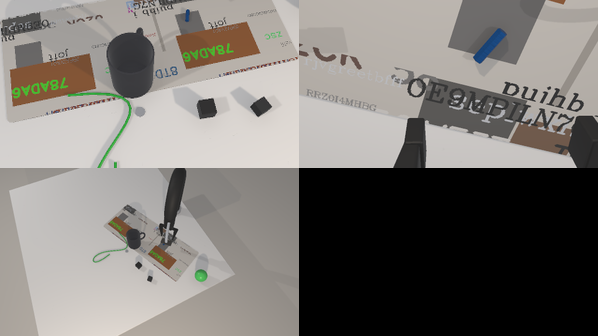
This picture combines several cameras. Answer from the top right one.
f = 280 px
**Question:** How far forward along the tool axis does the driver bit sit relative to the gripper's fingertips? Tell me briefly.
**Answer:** About 9.5 centimetres.

